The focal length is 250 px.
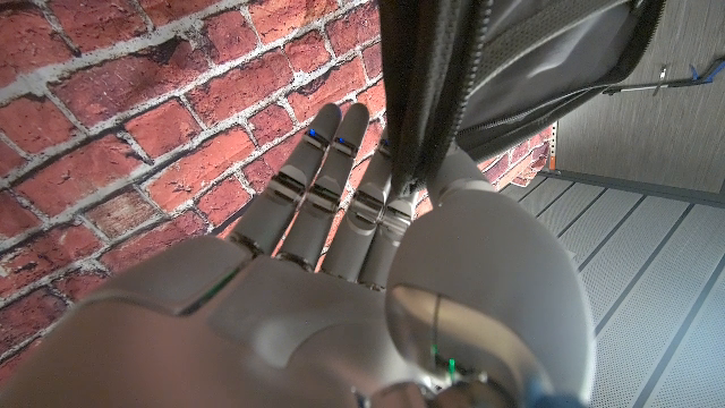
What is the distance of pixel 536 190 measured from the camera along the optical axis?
6.795ft

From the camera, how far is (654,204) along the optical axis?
1.641 metres

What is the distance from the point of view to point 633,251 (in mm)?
1431

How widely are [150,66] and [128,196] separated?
18.6 cm

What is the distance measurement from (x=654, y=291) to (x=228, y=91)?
1.921 metres

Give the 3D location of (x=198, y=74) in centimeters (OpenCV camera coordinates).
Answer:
(-27.3, -20.8, 40.9)

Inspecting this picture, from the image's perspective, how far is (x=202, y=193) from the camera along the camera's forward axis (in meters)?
0.450

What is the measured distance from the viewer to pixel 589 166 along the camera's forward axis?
1.935m

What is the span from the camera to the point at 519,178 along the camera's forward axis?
1038 millimetres

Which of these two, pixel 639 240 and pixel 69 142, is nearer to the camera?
pixel 69 142

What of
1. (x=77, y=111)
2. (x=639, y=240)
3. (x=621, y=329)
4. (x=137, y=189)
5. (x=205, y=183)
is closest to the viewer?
(x=77, y=111)

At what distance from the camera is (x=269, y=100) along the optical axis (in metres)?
0.485

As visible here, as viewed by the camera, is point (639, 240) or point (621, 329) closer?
point (621, 329)

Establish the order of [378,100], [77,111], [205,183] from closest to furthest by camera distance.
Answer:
1. [77,111]
2. [205,183]
3. [378,100]

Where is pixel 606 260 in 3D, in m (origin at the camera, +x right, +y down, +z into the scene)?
(1.375, 0.251, 1.442)

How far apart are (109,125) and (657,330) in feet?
6.288

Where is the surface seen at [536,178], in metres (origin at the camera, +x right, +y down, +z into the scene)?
(1.483, -0.277, 2.202)

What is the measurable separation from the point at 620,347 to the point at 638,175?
4.091 feet

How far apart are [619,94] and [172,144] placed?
233.9 cm

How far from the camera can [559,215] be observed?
5.922ft

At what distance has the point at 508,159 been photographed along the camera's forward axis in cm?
91.3

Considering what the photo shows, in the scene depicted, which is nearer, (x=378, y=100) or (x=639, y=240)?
(x=378, y=100)

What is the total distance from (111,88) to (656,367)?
6.012ft
